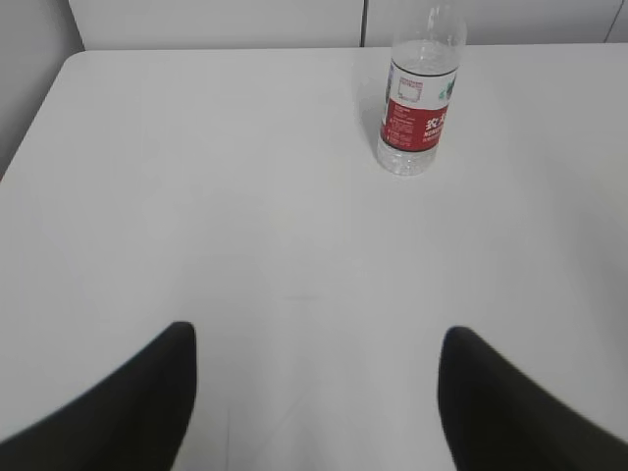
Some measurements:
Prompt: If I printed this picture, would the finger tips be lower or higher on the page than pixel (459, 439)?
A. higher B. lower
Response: A

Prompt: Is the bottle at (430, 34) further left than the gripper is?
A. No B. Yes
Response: A

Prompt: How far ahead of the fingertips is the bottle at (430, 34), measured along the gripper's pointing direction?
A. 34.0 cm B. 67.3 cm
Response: A

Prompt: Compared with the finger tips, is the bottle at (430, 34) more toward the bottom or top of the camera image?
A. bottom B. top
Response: B

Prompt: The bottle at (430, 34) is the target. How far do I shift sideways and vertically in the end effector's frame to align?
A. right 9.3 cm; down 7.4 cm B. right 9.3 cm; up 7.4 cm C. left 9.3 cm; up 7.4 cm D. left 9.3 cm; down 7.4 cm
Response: B

